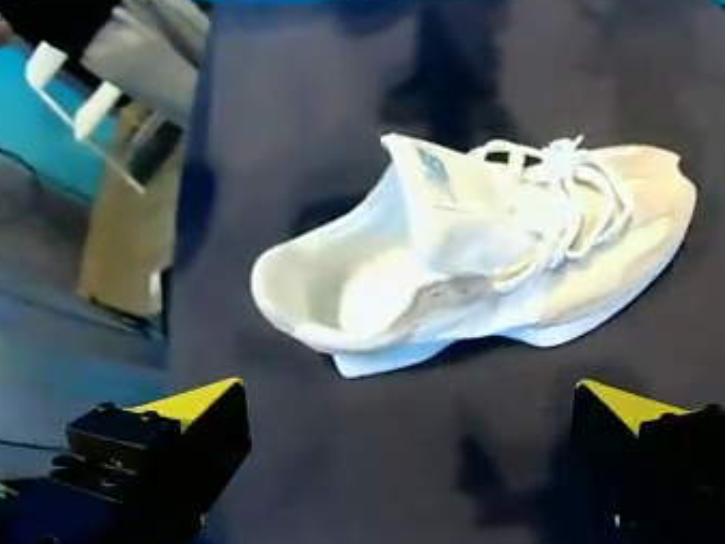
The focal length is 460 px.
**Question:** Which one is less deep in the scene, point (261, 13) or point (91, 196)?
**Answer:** Point (261, 13)

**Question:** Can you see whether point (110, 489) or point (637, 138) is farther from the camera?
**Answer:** Point (637, 138)

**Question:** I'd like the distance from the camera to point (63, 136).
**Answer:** ~206.8 centimetres

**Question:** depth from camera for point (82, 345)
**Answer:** ~64.5 centimetres

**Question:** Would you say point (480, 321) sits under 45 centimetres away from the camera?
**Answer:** Yes

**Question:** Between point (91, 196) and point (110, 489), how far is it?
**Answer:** ~269.2 centimetres

